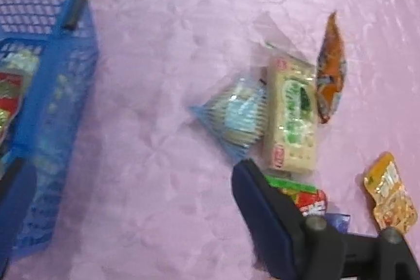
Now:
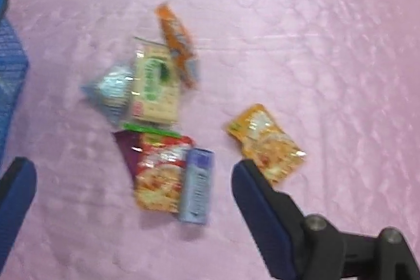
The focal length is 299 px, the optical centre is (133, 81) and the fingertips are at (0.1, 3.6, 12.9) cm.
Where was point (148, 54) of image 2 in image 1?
[286, 73]
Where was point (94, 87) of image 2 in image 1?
[208, 112]
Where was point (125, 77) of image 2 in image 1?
[255, 103]
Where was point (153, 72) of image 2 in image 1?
[293, 101]
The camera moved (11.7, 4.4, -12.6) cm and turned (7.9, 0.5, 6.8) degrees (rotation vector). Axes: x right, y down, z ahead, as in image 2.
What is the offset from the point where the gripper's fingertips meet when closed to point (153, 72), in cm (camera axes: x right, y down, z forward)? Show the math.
In image 1: (293, 101)
Lens distortion: too large to triangulate
Estimated depth ~ 35.9 cm
Right of the camera = (x - centre x) * depth / focal length = (153 - 133) * 35.9 / 299 = 2.4 cm
Down from the camera = (y - centre y) * depth / focal length = (72 - 81) * 35.9 / 299 = -1.1 cm
Offset = (right, down, depth) - fingertips = (2.4, -1.1, 35.9) - (0.1, 3.6, 12.9) = (2.3, -4.7, 23.0) cm
If I closed now, would that point be between the fingertips? no
